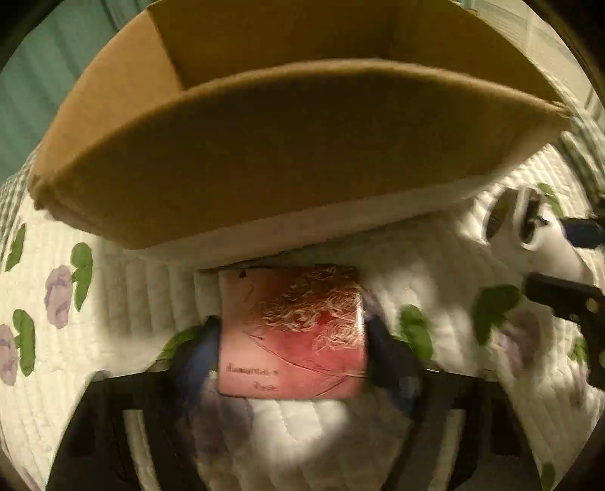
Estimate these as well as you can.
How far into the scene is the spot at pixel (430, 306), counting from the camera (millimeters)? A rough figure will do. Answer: approximately 104 mm
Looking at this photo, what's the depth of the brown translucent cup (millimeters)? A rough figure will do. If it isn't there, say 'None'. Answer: None
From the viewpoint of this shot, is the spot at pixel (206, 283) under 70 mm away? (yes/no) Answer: no
